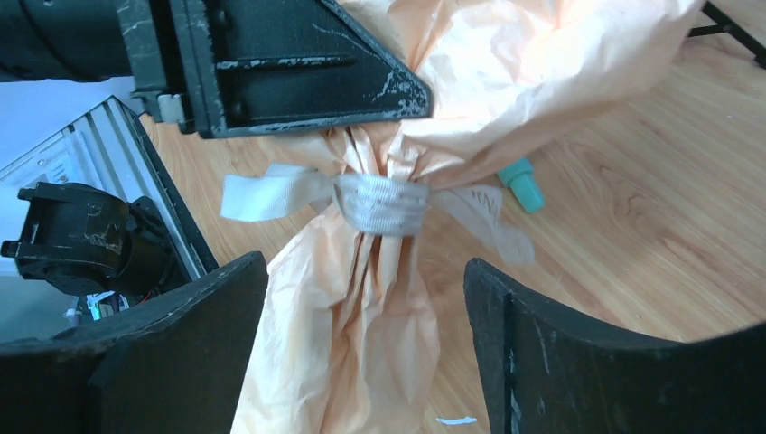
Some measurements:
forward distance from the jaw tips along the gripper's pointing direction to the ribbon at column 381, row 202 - 22 millimetres
